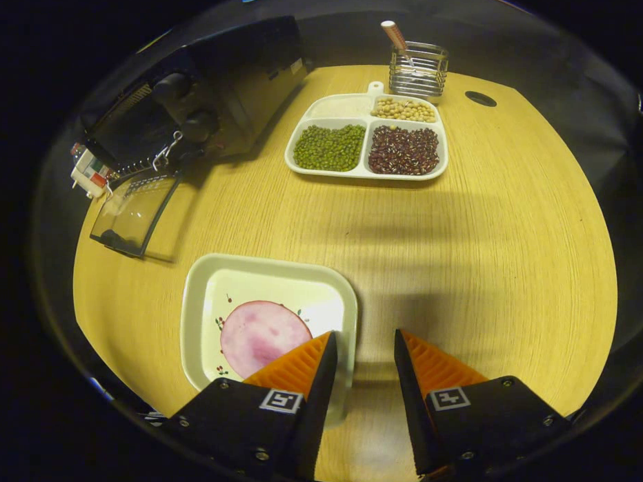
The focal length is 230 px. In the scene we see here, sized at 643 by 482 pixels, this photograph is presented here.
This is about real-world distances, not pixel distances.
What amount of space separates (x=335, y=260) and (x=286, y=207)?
0.073 meters

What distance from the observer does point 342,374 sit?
12.8cm

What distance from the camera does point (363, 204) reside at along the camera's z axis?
179 millimetres

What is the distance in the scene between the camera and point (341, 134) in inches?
7.99

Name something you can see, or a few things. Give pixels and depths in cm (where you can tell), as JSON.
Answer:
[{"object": "wire holder", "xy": [418, 68]}, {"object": "square plate", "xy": [198, 302], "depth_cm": 17.8}, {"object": "oven", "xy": [195, 108]}]

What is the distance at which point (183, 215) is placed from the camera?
232mm

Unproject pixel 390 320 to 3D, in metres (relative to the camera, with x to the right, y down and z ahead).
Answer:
(0.046, 0.063, 0.139)

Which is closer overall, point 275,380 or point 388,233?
point 275,380

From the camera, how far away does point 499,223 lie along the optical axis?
0.144 meters

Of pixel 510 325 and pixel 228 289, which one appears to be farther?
pixel 228 289

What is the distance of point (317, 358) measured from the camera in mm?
108

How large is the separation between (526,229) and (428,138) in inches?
5.46

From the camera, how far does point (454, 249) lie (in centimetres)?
14.6

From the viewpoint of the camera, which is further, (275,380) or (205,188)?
(205,188)

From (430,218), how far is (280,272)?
0.420 feet

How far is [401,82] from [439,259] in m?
0.264

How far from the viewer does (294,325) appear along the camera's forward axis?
0.150 meters

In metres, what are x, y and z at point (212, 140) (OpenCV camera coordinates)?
(-0.122, -0.119, 0.193)
